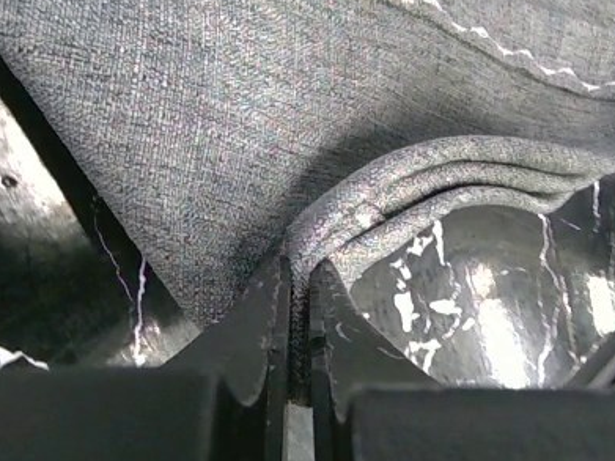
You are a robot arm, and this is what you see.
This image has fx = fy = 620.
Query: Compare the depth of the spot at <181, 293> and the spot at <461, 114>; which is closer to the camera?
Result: the spot at <181, 293>
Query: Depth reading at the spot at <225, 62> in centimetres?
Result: 15.2 cm
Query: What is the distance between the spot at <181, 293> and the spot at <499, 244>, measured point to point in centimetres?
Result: 13.9 cm
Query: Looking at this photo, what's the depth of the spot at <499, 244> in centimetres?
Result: 24.0 cm
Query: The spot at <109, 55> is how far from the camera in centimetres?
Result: 13.8 cm
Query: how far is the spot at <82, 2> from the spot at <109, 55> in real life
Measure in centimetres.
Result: 1.3 cm
